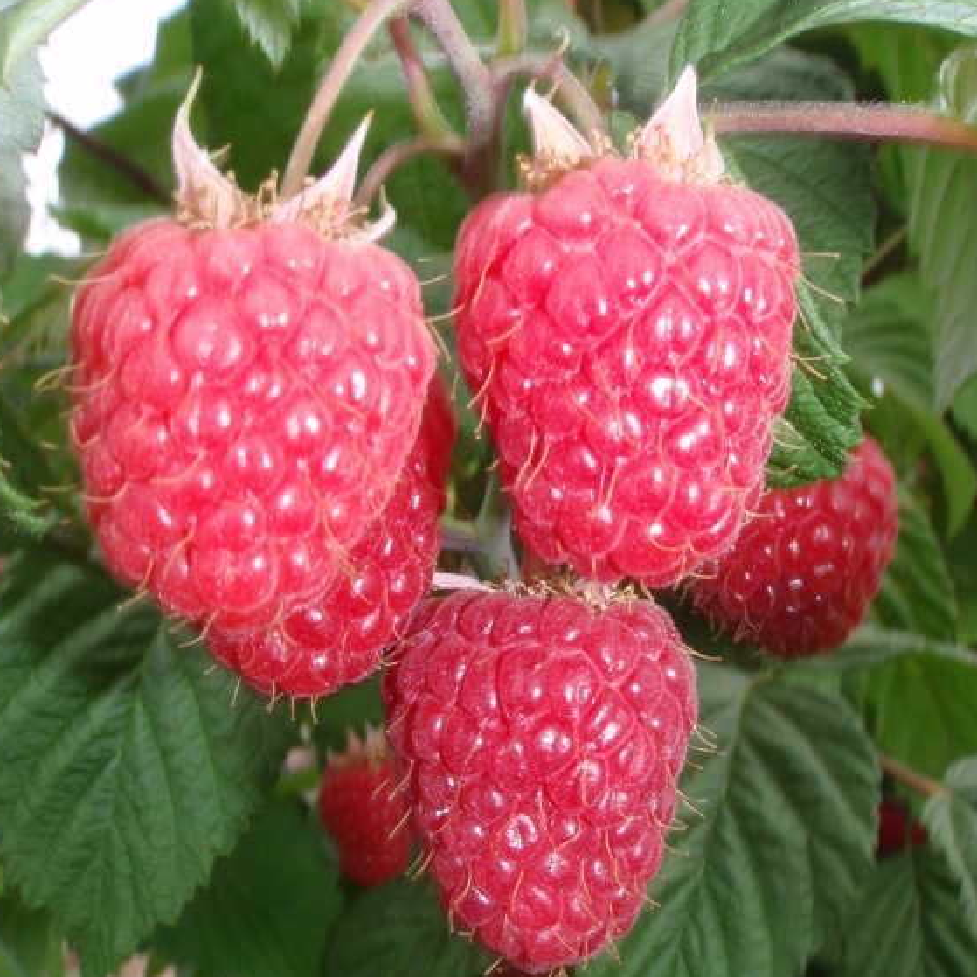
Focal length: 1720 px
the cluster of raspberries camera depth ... 103 millimetres.
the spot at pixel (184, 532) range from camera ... 100 millimetres.
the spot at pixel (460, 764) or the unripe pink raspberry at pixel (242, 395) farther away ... The spot at pixel (460, 764).
